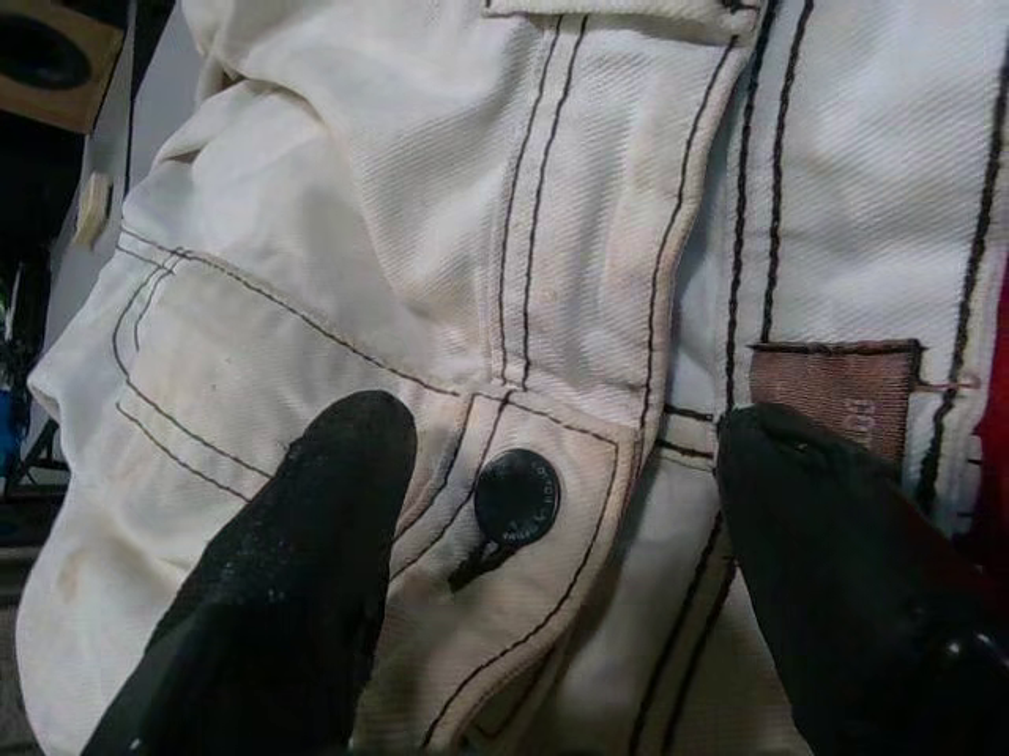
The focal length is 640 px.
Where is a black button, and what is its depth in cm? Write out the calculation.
Location: (516, 504)
Edges: (517, 449), (517, 547)
Size in pixels = 547 − 449 = 98 px
True size ≈ 1.7 cm
Distance from the camera = focal length × true size / size in pixels = 640 × 1.7 / 98 = 11.1 cm
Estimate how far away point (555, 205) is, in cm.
11.1
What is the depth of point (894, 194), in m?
0.09
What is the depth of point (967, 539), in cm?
8.0
